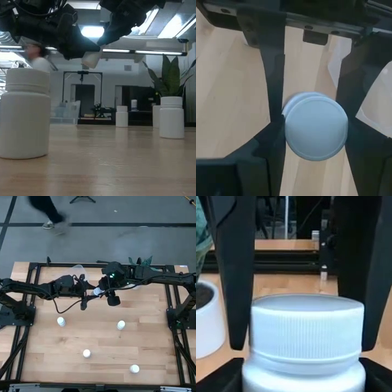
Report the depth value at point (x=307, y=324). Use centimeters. 8.0
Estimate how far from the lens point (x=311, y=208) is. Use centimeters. 85.5
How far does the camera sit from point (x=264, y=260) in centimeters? 59.2
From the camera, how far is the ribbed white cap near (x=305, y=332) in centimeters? 8.0
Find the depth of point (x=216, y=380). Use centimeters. 8.0
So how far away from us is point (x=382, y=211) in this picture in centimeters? 9.8
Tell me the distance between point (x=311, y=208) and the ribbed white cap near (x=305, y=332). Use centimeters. 81.5
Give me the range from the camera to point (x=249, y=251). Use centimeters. 8.9
